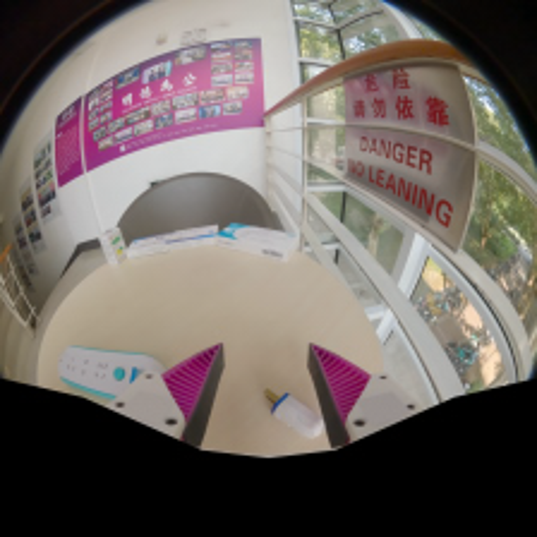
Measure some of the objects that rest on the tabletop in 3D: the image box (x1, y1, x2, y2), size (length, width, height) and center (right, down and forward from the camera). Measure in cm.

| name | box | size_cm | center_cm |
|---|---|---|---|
| white glue bottle | [264, 388, 324, 439] | [6.4, 2.3, 2.0] | [2.3, 13.5, 15.6] |

